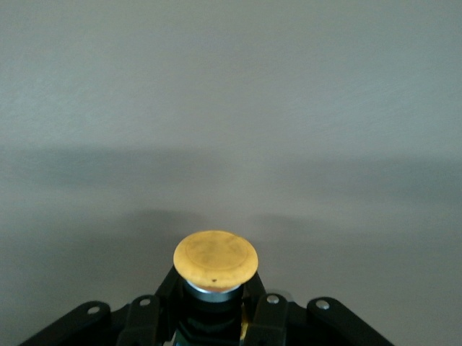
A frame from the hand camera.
Q: Any idea how wide the button is? In mm, please.
A: 38mm
Q: Estimate the camera's range to the button. In mm, please.
A: 119mm
